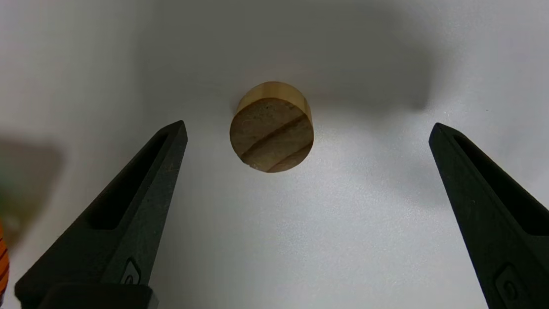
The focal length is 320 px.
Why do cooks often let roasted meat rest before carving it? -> Resting helps the meat hold on to its juices, so less runs out when it is cut.
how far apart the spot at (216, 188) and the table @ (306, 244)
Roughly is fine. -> 6 centimeters
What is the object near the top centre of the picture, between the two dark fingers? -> It is a short, round piece of wood with a visible grain.
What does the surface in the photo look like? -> It is a plain, smooth, pale grey or white surface with some soft shadows on it.
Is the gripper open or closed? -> The gripper is open, with its two fingers spread well apart.
